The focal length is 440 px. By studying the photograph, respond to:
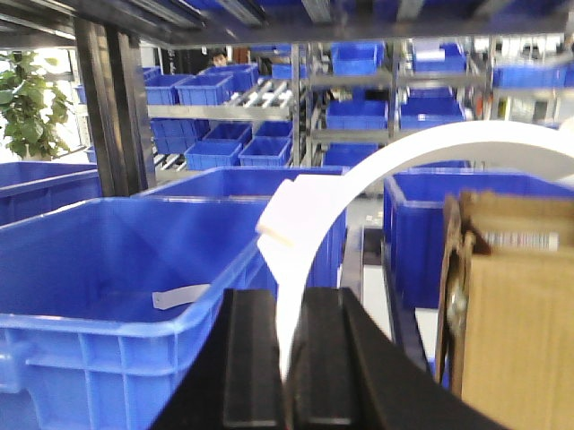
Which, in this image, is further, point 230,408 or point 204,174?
point 204,174

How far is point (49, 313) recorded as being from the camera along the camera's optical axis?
0.563 m

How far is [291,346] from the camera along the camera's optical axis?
0.329ft

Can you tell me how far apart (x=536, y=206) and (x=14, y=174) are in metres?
1.119

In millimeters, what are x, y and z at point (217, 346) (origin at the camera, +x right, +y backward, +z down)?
(-14, -87, 29)

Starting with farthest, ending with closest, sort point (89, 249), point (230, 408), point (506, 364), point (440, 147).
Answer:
point (89, 249) → point (506, 364) → point (440, 147) → point (230, 408)

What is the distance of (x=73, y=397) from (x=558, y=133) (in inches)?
11.90

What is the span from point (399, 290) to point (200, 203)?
1.098 feet

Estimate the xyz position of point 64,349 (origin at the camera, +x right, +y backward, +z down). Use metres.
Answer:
(-0.138, -0.274, 0.093)

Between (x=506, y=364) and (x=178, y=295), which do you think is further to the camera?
(x=178, y=295)

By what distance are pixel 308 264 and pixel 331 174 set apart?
3.038 ft

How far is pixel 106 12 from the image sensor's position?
740 mm

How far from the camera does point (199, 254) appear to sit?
2.165ft

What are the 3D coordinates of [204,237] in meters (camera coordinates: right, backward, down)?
(-0.125, -0.654, 0.057)

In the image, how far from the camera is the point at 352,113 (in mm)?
2484

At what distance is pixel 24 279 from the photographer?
523 millimetres

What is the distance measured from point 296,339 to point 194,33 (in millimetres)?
914

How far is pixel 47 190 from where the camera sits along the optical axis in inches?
33.30

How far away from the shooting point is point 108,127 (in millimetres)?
843

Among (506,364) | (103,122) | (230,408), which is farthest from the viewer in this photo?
(103,122)

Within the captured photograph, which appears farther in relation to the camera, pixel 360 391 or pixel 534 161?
pixel 534 161

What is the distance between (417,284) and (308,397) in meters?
0.611

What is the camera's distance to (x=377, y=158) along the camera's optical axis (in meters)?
0.110
